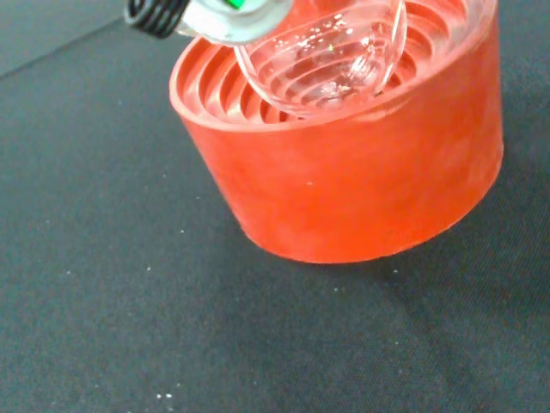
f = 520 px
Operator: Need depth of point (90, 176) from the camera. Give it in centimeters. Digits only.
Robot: 23.1
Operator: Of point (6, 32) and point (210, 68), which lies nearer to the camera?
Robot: point (210, 68)
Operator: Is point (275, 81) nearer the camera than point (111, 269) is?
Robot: Yes.
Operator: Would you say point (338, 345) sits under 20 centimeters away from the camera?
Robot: Yes.
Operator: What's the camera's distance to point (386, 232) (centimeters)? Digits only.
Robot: 14.3
